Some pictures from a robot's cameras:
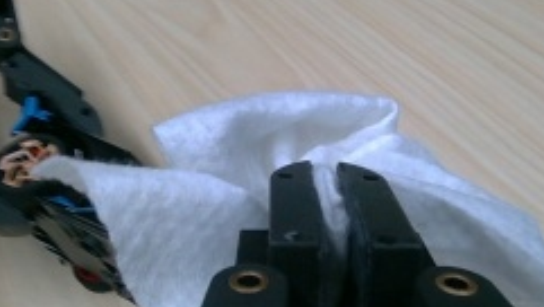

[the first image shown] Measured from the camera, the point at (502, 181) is 20 cm away.
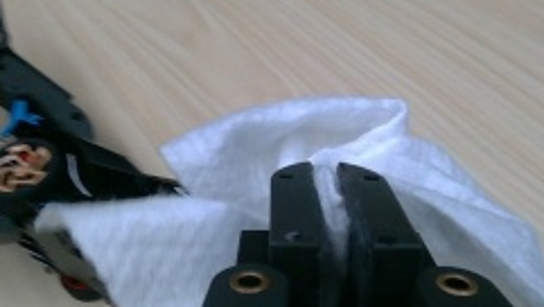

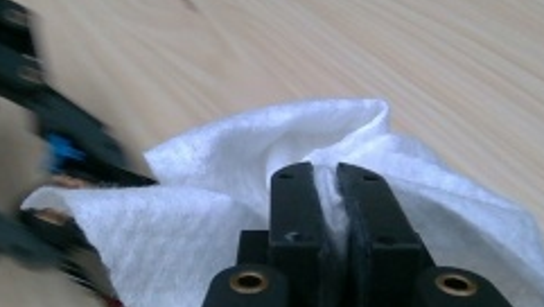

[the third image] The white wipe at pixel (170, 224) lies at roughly 10 cm from the camera.
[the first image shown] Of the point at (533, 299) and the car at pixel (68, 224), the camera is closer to the point at (533, 299).
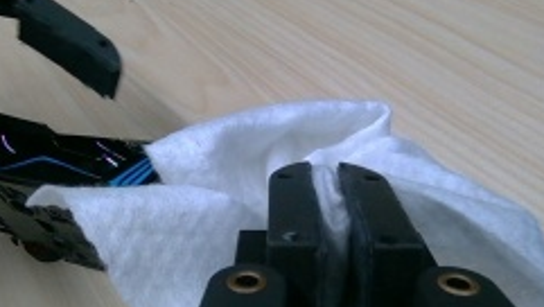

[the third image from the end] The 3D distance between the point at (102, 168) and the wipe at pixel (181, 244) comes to 6 cm.
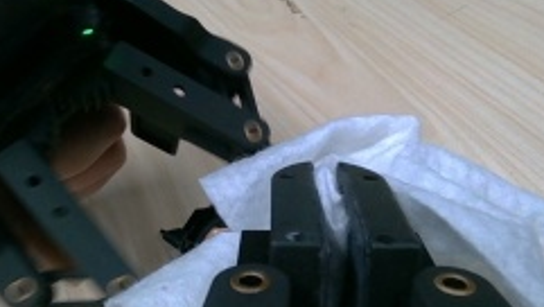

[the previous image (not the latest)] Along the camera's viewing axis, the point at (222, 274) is 7 cm out.
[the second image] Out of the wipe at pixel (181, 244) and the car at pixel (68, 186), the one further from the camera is the car.
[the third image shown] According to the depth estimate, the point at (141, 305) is 11 cm from the camera.
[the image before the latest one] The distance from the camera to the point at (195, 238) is 10 cm.
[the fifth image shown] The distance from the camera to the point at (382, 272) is 7 cm.
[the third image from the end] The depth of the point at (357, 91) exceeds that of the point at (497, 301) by 20 cm.
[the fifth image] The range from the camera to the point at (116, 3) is 14 cm.
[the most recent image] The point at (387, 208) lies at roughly 8 cm from the camera.
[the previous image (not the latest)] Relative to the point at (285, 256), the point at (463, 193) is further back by 3 cm.
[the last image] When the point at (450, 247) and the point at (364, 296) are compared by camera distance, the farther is the point at (450, 247).
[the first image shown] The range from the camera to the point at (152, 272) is 10 cm.
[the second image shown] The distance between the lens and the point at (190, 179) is 12 cm.
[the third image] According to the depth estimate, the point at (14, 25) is 17 cm from the camera.
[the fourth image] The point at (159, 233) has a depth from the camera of 10 cm.
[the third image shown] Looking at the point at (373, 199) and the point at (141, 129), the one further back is the point at (141, 129).
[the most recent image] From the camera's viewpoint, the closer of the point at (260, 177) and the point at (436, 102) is the point at (260, 177).
